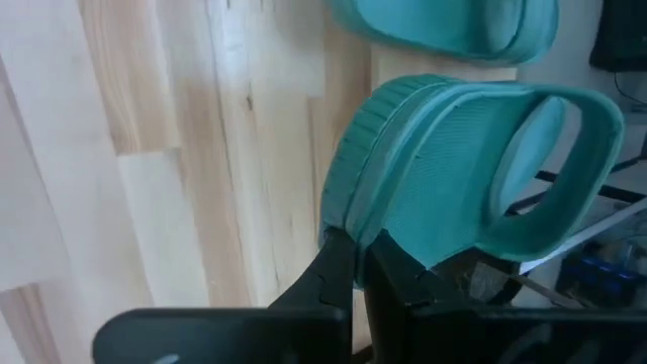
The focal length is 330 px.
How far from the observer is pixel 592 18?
2.071m

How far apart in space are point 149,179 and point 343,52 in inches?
7.85

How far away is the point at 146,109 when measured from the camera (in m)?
0.235

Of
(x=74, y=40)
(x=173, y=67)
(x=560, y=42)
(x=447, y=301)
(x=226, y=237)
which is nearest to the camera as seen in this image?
(x=447, y=301)

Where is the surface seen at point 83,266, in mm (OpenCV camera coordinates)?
(-177, 61, 238)

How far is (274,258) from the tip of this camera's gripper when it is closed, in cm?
23.0

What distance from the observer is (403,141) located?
0.334ft

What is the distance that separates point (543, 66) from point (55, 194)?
7.804 feet

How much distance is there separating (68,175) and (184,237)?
0.302ft

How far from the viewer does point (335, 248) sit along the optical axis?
88mm

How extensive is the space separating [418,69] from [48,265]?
32.9cm

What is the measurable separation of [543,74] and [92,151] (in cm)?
236.3

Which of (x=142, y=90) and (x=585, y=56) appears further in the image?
(x=585, y=56)

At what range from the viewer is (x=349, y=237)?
0.097 meters

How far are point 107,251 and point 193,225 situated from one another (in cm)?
6.3

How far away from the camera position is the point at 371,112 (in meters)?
0.113

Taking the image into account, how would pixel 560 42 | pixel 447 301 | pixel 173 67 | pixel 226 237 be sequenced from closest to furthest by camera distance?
pixel 447 301
pixel 173 67
pixel 226 237
pixel 560 42

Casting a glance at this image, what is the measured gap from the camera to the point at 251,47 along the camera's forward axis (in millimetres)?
261

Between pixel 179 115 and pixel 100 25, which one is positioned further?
pixel 179 115

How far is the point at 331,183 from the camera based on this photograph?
0.360ft

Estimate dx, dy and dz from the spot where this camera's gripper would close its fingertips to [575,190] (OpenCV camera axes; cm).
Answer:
(12.1, -1.5, 6.2)

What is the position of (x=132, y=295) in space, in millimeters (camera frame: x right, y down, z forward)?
(-154, 90, 262)

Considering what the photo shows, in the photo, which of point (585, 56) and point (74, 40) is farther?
point (585, 56)

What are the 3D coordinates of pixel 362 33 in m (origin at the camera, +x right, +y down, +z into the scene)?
(0.027, -0.107, 0.234)

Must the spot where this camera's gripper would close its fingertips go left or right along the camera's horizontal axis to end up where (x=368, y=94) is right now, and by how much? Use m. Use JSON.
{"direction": "right", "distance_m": 0.033}

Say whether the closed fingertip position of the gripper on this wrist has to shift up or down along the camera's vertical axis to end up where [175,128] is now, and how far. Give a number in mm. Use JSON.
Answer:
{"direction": "up", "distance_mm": 60}

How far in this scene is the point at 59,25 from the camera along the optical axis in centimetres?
20.0
